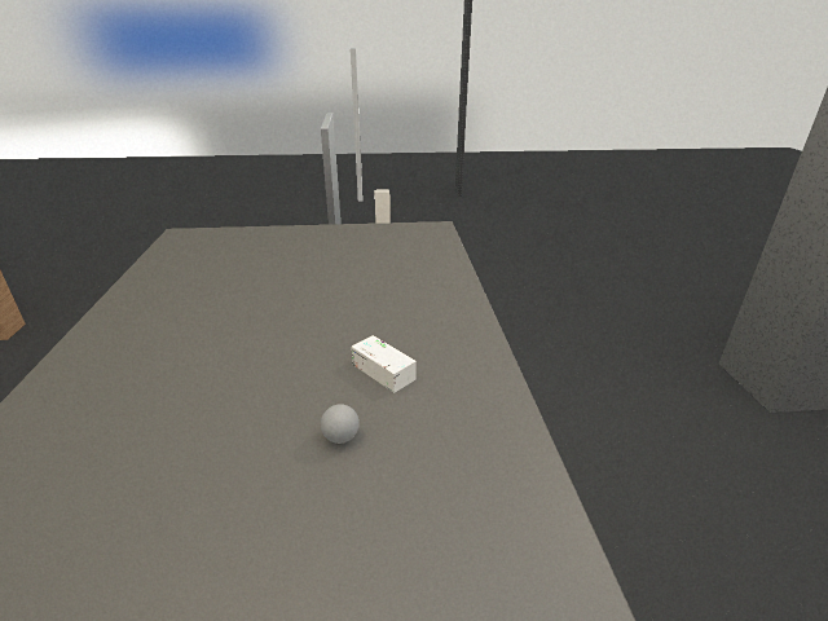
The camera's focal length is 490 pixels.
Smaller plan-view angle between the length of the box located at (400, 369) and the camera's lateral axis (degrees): 45
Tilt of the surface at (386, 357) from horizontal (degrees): 1
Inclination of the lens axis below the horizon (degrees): 30
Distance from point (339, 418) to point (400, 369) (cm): 11.8
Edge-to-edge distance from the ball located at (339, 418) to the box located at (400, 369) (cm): 7.6
